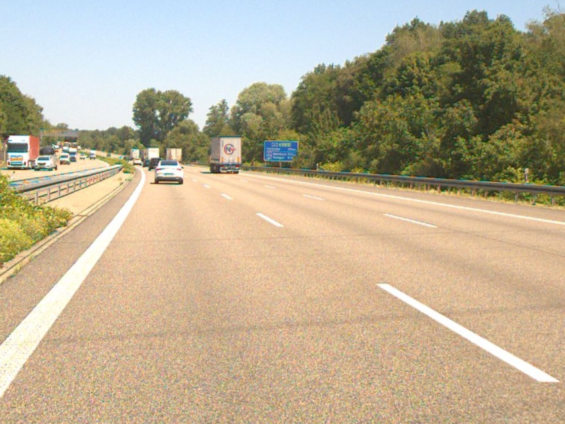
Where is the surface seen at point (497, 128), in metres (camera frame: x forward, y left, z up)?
(60.98, -12.09, 4.51)

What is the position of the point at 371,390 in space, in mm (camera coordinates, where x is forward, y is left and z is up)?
(7287, -588, -1136)

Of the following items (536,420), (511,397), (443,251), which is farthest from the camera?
(443,251)

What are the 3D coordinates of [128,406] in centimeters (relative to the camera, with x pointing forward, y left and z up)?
(666, 96, -115)

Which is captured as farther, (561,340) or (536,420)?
(561,340)

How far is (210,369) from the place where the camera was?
7.85 metres

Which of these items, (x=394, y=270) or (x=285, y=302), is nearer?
(x=285, y=302)

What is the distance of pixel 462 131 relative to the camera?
207 ft

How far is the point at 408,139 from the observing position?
7516cm

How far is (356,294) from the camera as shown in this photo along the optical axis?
40.6 ft

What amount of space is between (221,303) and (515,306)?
3.13 metres

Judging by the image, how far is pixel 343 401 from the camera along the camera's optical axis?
6.91 metres

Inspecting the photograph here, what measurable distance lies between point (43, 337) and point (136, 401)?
2.57 metres

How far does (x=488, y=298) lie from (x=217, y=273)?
3895mm

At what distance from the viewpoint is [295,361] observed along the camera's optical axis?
27.1 feet

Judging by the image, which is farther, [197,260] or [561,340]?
[197,260]

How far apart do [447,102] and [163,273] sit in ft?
168

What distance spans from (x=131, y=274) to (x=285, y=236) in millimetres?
7413

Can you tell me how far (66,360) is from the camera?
810 centimetres

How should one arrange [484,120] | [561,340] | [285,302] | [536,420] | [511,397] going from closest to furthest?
1. [536,420]
2. [511,397]
3. [561,340]
4. [285,302]
5. [484,120]

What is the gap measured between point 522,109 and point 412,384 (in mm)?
52961

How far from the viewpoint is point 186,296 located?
1213cm

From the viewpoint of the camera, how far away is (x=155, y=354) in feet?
27.6
